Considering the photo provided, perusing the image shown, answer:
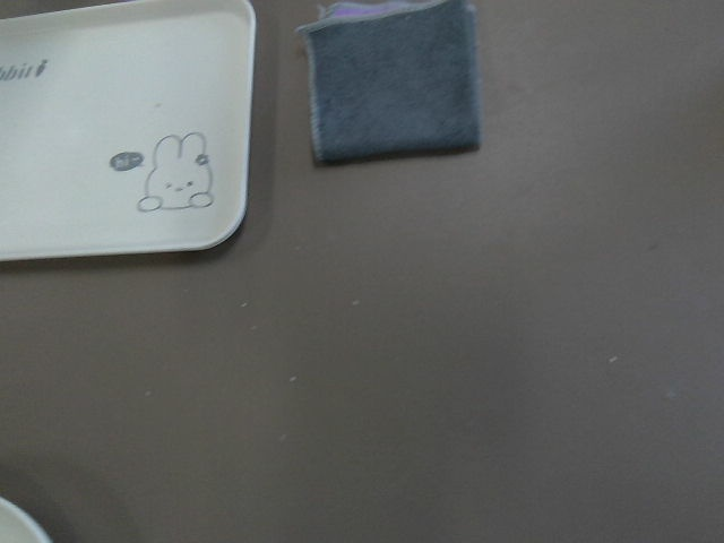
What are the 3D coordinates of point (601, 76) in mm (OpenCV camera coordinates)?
(170, -138, 373)

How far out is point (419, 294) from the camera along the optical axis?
350mm

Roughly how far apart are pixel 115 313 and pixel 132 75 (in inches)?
7.77

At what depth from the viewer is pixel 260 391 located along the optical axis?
0.35 m

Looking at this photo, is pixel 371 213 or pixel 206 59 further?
pixel 206 59

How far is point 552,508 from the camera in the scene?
1.006ft

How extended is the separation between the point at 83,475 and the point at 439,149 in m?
0.33

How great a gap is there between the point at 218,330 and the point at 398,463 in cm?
15.0

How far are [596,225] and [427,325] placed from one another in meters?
0.13

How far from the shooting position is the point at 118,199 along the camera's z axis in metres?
0.40

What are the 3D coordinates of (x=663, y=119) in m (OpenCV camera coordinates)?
(0.206, -0.103, 0.358)

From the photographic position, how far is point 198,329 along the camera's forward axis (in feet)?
1.20

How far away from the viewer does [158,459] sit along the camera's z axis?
346mm

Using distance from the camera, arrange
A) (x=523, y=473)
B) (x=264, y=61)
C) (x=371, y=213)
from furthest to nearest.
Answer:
(x=264, y=61), (x=371, y=213), (x=523, y=473)

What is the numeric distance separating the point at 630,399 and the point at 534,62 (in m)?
0.24

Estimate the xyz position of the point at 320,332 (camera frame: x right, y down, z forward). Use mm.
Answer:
(-29, 42, 353)

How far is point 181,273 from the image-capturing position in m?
0.38

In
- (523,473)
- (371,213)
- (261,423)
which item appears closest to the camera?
(523,473)

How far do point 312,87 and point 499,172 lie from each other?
0.497 ft

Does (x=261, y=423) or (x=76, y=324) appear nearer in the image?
(x=261, y=423)

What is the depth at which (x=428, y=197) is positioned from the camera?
367 mm

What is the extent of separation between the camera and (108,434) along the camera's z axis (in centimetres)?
35.5
